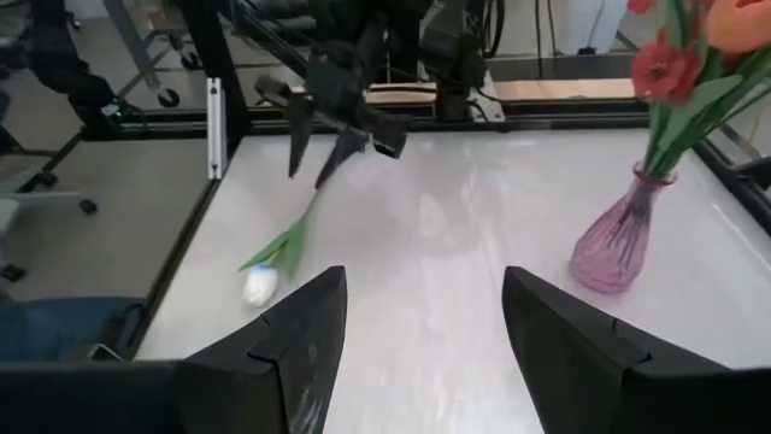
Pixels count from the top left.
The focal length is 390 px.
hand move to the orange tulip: Right 19 centimeters, up 9 centimeters and forward 15 centimeters.
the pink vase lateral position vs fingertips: Right 21 centimeters.
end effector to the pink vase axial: 26 centimeters.
